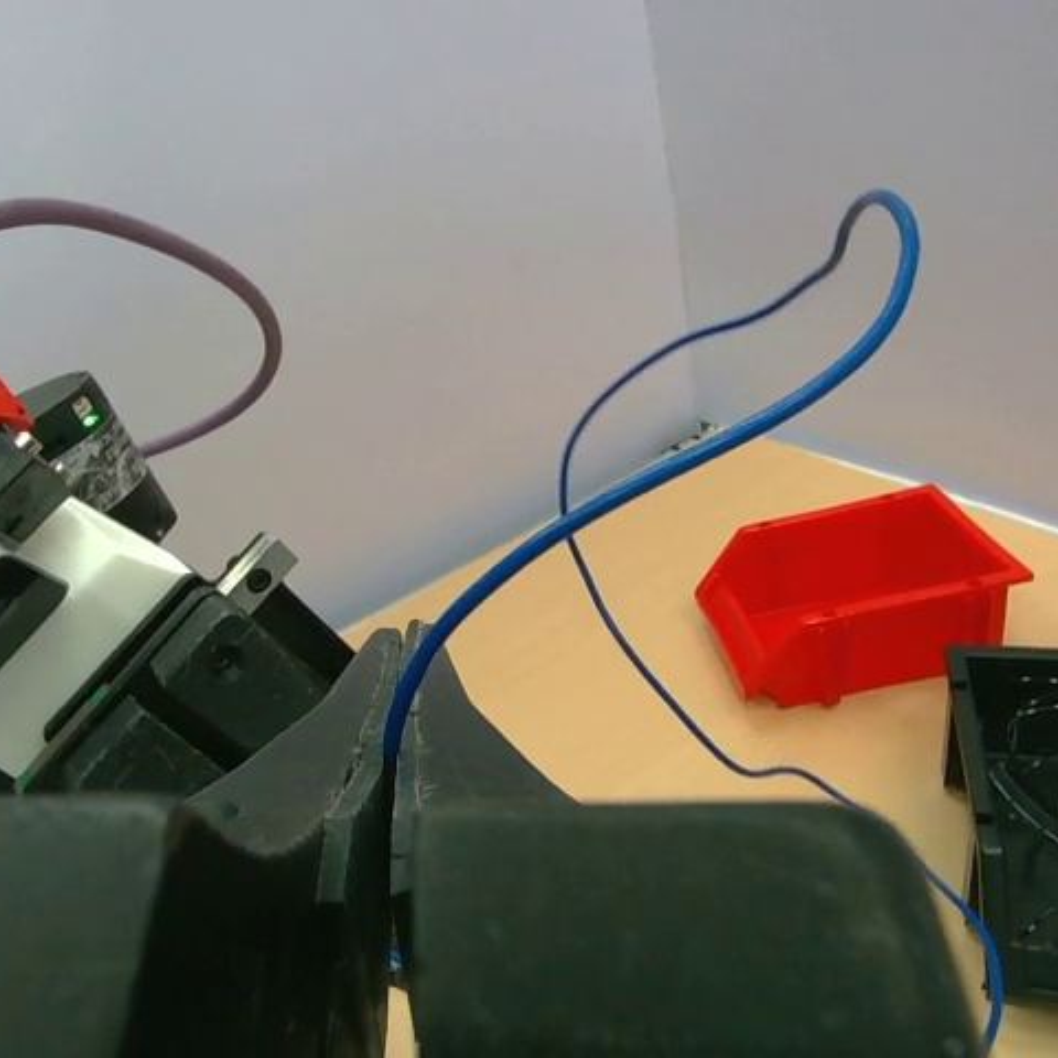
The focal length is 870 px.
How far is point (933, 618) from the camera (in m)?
0.54
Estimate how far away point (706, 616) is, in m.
0.65
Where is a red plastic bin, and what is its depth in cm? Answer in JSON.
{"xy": [860, 578], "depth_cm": 64.3}
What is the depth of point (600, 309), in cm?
86.8
